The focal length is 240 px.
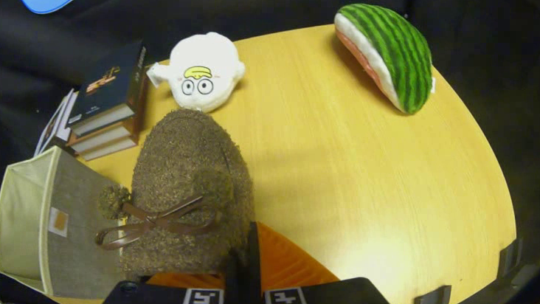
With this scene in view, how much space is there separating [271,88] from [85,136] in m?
0.408

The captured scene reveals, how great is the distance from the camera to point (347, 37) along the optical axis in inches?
15.07

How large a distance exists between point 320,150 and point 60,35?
2.906ft

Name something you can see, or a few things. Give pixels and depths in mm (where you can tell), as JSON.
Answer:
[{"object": "brown fuzzy shoe", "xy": [190, 187], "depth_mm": 127}, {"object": "storage box", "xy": [51, 231]}]

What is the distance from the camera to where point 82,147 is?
411 millimetres

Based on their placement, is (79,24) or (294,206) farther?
(79,24)

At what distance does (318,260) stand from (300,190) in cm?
12.1

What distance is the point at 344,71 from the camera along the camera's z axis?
0.471 meters

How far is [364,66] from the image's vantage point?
1.267 feet

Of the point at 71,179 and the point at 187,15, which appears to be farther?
the point at 187,15

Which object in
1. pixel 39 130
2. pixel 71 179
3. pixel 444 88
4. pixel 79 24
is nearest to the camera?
pixel 71 179

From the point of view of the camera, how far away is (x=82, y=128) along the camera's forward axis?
0.376 meters

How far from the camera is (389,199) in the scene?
31.6 centimetres

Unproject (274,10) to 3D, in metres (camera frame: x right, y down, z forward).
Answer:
(0.027, -0.505, 0.639)

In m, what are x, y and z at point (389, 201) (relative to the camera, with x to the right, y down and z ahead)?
(0.174, 0.085, 0.314)

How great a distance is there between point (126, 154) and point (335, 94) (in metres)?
0.448

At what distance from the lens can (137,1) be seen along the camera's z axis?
498 mm

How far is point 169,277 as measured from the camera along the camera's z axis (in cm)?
8.4
